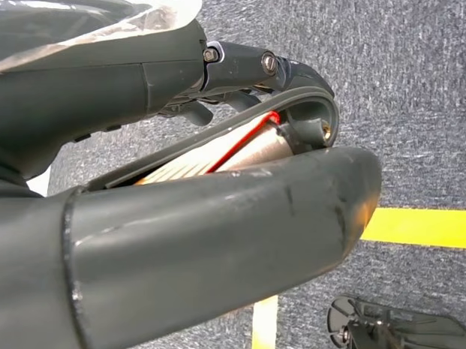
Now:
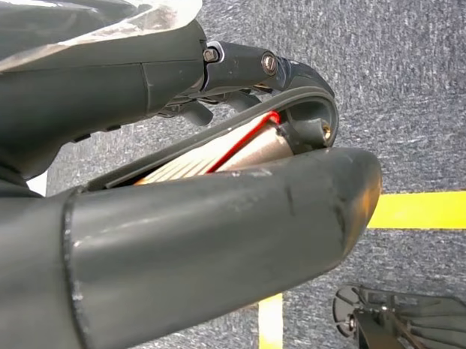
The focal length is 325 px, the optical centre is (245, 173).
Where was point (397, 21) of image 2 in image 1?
[411, 34]
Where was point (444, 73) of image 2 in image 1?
[455, 91]
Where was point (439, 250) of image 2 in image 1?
[438, 268]
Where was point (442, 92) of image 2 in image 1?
[452, 109]
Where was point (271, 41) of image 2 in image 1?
[283, 46]
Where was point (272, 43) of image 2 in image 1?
[283, 47]
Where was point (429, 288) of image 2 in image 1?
[426, 306]
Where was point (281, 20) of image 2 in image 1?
[295, 25]
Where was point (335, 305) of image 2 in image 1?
[329, 314]
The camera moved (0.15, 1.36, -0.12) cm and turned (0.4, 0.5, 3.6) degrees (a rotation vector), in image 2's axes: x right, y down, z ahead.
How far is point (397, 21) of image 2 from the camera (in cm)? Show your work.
Same point in image 1: (411, 34)
Lens distortion: small
Without the rotation = (411, 34) rotated by (-0.4, -0.5, -3.6) degrees = (398, 27)
Parallax in y = 27 - 21 = 6 px, too small to triangulate
Depth by eye ≈ 66.1 cm
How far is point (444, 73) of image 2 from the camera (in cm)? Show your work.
Same point in image 1: (455, 91)
Lens distortion: small
Without the rotation = (455, 91) rotated by (-0.4, -0.5, -3.6) degrees = (445, 81)
Parallax in y = 81 - 73 = 8 px, too small to triangulate
Depth by eye ≈ 60.7 cm
